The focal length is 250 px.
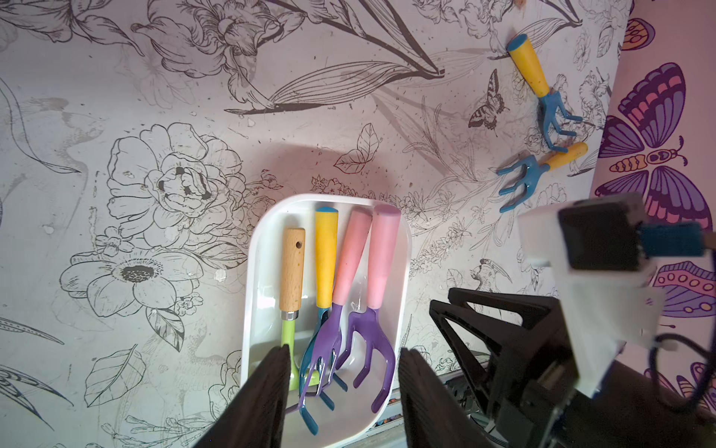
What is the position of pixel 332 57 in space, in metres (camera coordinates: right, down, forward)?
(-0.015, -0.160, 0.263)

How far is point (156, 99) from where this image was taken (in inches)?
8.26

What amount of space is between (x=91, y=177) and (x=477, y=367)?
0.321m

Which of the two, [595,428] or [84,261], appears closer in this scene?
[595,428]

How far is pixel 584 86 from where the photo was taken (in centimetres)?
45.9

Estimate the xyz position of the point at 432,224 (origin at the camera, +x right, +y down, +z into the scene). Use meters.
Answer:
(0.122, 0.007, 0.357)

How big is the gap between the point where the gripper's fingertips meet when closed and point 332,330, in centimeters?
19.2

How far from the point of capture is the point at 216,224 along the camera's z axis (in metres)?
0.243

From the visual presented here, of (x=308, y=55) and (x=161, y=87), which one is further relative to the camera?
(x=308, y=55)

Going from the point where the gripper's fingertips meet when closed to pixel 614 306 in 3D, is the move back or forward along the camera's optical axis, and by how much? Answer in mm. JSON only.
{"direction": "forward", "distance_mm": 30}

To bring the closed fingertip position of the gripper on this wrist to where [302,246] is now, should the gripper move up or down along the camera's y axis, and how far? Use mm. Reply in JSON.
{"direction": "up", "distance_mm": 25}

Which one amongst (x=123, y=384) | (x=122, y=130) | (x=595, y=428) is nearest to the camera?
(x=595, y=428)

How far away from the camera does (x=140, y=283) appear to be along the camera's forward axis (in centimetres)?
22.5

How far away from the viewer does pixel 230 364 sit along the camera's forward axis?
26.9cm

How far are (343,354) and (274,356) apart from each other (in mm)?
243

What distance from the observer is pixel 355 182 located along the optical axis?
11.69 inches

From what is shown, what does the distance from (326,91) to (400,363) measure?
251mm

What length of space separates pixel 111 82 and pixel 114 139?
4.0 centimetres

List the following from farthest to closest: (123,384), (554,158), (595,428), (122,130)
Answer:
(554,158)
(123,384)
(122,130)
(595,428)

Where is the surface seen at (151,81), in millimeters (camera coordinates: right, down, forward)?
(-160, -107, 207)

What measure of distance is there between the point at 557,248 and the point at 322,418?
0.288 m

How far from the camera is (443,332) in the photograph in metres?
0.224

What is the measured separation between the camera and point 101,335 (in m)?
0.219

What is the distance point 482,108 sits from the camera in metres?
0.361

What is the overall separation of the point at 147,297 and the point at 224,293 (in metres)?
0.063

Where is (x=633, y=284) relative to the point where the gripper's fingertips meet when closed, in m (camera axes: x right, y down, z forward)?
(0.135, -0.022, 0.022)

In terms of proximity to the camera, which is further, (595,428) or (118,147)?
(118,147)
